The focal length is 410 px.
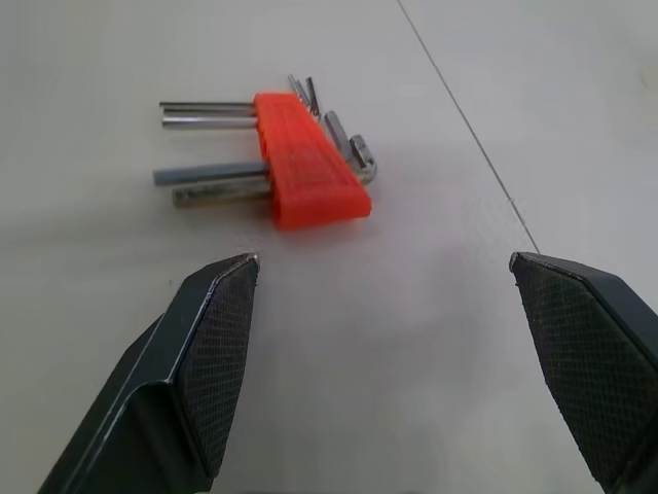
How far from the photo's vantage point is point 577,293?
0.239ft

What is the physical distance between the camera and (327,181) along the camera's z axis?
118mm

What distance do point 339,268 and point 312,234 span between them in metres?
0.013

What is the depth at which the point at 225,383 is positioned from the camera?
0.242 feet

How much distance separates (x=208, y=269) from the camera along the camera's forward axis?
0.274 ft

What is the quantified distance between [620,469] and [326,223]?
0.084 m

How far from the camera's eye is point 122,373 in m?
0.059

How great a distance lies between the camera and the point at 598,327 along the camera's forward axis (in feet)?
0.221

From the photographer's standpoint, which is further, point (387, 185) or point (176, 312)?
point (387, 185)

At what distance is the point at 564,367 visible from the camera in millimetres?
79

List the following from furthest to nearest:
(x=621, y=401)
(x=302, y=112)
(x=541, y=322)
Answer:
(x=302, y=112) > (x=541, y=322) > (x=621, y=401)

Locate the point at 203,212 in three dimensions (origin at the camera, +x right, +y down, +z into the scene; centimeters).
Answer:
(-3.4, -0.9, 11.5)

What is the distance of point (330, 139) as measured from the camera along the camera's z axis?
0.140 metres

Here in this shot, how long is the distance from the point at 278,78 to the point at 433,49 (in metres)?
0.088

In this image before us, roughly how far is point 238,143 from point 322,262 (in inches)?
1.91

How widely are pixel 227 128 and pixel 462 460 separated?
4.52 inches

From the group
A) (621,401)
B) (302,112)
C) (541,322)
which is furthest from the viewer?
(302,112)

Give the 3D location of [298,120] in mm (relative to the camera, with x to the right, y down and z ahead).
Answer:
(-8, -40, 131)

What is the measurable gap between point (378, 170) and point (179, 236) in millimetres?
70

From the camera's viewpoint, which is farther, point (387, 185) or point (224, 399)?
point (387, 185)

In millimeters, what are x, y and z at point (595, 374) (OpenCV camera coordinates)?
(47, 22, 69)

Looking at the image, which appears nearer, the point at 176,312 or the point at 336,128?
the point at 176,312

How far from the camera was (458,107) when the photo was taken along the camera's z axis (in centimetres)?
17.6
